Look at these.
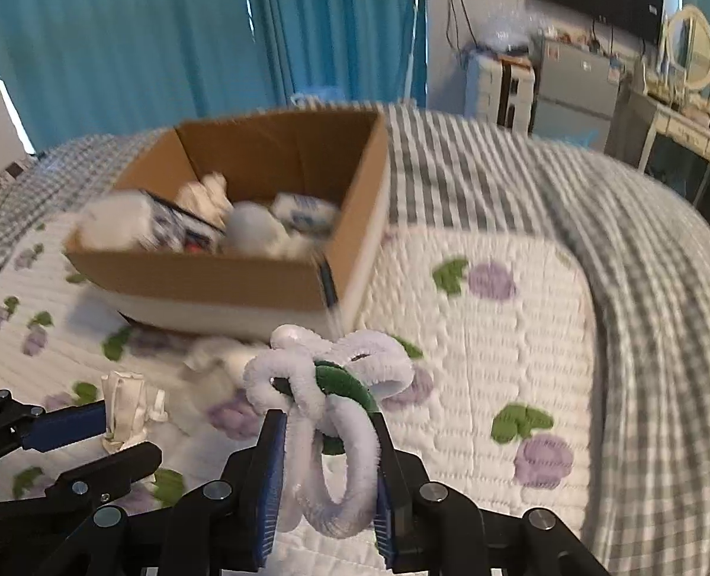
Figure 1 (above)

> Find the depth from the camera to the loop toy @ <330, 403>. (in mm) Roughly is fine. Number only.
109
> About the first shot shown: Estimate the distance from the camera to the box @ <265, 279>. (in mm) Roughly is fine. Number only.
192
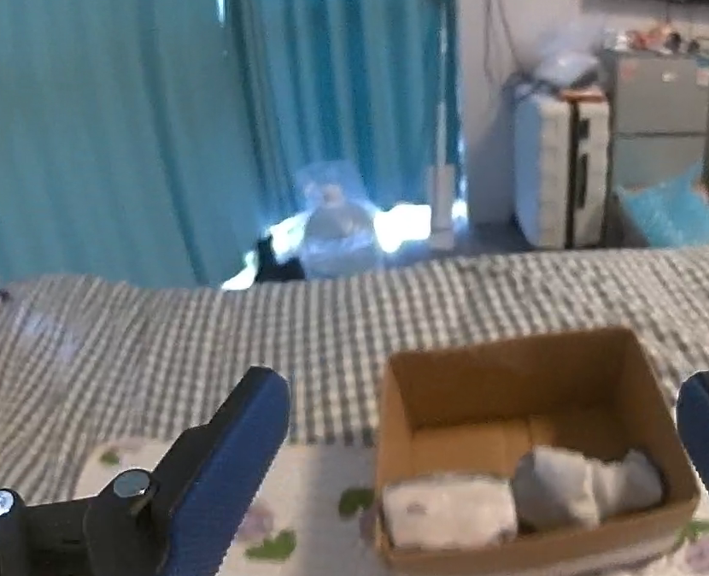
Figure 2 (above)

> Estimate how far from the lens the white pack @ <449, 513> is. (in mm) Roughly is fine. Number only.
315
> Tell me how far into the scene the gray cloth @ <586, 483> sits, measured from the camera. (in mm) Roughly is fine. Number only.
366
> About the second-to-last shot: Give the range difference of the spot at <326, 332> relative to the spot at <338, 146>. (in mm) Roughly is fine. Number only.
-95
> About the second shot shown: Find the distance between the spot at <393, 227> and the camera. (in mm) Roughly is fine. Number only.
2301
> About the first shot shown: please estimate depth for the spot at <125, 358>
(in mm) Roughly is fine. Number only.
274
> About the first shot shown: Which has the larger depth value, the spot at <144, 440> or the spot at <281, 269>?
spot at <281, 269>
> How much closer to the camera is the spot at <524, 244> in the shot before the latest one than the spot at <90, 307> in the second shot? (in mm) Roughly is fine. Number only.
437
